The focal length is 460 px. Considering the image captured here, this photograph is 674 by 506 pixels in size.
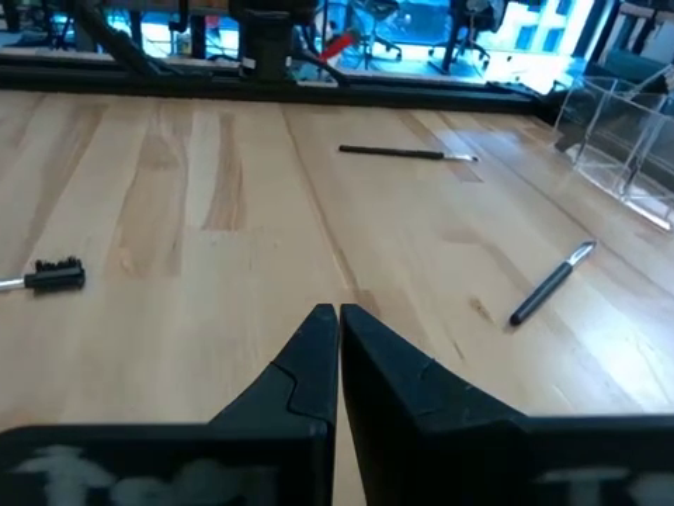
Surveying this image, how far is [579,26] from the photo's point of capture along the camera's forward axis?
4.44 m

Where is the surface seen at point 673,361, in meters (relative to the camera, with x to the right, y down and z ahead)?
(0.181, 0.059, 0.261)

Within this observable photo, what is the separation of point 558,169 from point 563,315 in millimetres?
249

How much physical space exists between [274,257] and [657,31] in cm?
403.4

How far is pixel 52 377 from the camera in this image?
7.44 inches

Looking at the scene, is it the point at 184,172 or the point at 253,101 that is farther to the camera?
the point at 253,101

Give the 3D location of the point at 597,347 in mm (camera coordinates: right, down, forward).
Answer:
(142, 52, 261)

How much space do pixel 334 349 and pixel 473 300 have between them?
21.5 centimetres

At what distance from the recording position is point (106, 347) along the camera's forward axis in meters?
0.21

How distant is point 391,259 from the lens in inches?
11.89

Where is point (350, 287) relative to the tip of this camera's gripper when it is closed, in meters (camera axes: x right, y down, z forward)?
(0.005, 0.003, 0.162)

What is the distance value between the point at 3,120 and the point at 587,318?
49.9 centimetres

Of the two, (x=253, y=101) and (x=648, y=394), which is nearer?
(x=648, y=394)

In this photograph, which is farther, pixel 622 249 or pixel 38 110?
pixel 38 110

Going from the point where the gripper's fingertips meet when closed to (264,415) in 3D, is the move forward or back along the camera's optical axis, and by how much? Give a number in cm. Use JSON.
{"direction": "back", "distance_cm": 5.1}

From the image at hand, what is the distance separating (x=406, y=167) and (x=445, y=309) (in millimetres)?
195

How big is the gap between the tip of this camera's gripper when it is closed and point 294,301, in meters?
0.15

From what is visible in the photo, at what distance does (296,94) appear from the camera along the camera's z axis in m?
0.54

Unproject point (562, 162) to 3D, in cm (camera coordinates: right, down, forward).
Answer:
(23.5, -9.5, 49.5)

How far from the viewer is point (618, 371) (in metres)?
0.25

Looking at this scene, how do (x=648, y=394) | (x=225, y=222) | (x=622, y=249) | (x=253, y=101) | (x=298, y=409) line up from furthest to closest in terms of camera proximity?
(x=253, y=101) → (x=622, y=249) → (x=225, y=222) → (x=648, y=394) → (x=298, y=409)

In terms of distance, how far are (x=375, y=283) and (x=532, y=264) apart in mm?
118

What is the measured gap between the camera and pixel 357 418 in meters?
0.09

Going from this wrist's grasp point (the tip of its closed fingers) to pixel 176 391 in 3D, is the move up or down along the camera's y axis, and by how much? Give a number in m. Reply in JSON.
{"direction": "down", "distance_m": 0.043}

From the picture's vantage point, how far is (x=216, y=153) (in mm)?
399

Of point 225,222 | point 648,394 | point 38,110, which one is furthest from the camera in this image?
point 38,110

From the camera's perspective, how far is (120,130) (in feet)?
1.36
